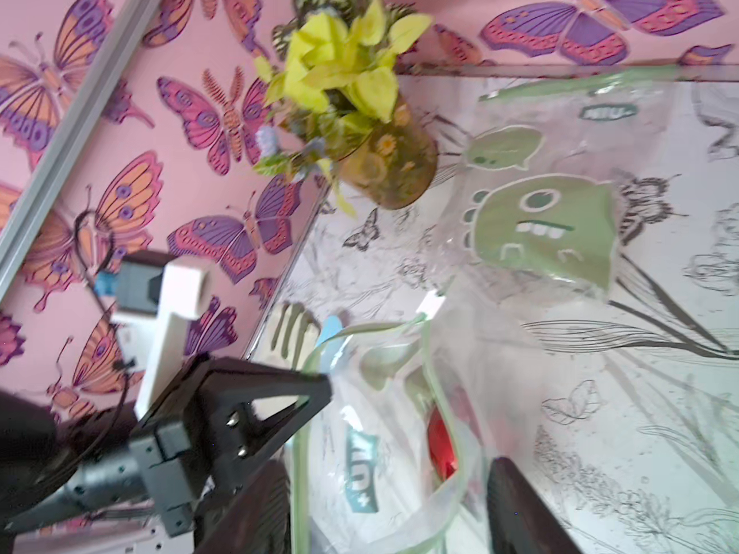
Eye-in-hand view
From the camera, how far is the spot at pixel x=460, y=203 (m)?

0.496 m

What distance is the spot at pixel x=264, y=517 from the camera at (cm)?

8.4 cm

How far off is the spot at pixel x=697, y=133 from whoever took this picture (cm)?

42.8 cm

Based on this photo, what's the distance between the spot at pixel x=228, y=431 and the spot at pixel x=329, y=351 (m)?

0.076 m

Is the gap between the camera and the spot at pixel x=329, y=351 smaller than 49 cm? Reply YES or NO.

YES

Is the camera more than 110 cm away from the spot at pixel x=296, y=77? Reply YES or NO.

NO

